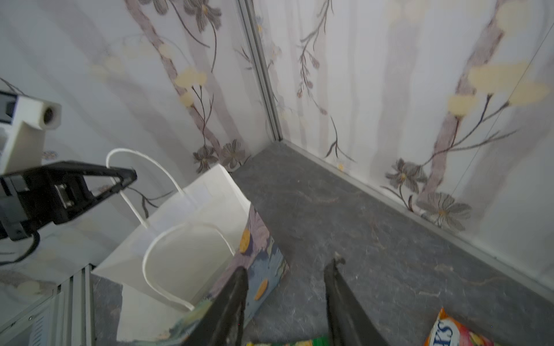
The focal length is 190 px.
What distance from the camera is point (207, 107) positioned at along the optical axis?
2.051 ft

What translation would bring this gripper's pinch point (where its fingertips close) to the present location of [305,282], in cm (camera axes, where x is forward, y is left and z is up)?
(34.2, -4.9, -19.2)

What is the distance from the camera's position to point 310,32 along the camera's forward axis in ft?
1.56

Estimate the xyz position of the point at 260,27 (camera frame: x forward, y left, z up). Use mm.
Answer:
(581, 72, 387)

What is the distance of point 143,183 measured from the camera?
1.949 feet

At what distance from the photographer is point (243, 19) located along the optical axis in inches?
22.50

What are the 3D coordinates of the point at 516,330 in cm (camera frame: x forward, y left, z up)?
(32.7, -38.7, -25.9)

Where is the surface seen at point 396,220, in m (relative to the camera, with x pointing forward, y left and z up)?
(0.492, -0.280, -0.128)

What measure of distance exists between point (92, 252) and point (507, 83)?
0.99 meters

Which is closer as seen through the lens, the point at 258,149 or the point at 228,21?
the point at 228,21

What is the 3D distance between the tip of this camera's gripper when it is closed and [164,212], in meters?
0.28

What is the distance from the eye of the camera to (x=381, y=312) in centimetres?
37.6

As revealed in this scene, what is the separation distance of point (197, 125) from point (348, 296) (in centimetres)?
65.4

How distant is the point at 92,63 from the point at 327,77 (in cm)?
53.7

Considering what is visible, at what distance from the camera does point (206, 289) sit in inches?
17.03

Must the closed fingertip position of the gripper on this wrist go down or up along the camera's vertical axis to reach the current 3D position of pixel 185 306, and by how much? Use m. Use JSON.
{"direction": "down", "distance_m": 0.164}

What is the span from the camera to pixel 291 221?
0.55m

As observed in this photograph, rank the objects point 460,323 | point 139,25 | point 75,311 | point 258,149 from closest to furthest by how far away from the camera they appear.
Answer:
point 460,323, point 139,25, point 75,311, point 258,149

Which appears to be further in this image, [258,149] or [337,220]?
[258,149]

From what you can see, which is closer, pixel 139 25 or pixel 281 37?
pixel 139 25

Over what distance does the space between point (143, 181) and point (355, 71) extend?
65.5 centimetres

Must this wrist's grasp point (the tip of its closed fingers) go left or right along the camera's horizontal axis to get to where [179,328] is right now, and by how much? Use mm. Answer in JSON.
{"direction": "left", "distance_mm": 31}

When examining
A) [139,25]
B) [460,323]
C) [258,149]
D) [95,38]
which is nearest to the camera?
[460,323]

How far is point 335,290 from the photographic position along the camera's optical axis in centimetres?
7.8

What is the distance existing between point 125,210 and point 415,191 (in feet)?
2.67

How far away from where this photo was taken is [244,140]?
769 millimetres

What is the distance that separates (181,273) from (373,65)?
1.763ft
